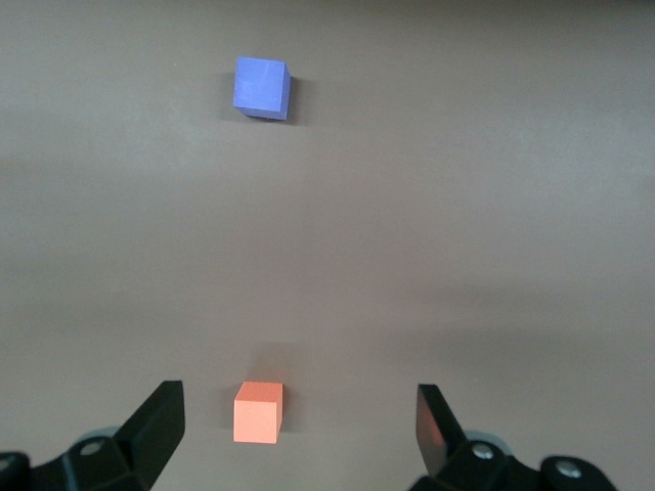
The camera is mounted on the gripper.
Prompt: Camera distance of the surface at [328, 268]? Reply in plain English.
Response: Roughly 58.0 cm from the viewpoint.

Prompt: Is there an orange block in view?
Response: Yes

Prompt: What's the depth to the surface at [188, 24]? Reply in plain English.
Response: It's 53.4 cm away.

